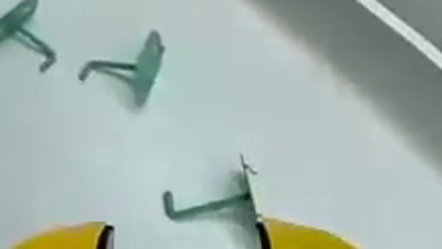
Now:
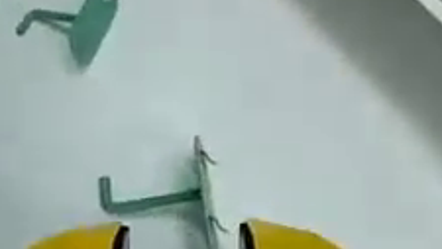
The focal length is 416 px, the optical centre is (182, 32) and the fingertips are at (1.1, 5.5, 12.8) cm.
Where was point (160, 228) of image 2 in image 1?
[215, 230]
